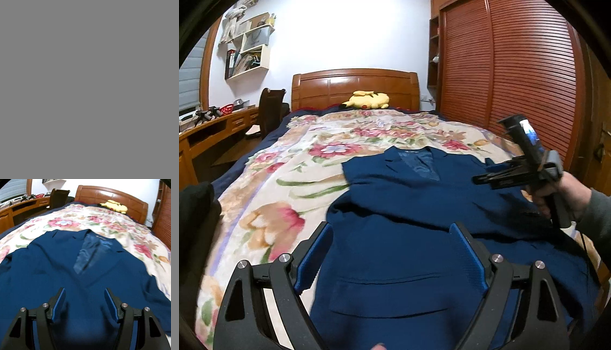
Looking through the camera, the brown wooden headboard @ (355, 85) is about 1450 mm away.
The z-distance from the camera to the floral cream-and-pink bedspread @ (292, 166) is 424 mm.
Measured from the camera, pixel (392, 47) sits behind pixel (462, 110) by 221 mm.
The distance from the camera to pixel (441, 107) is 1462 mm.
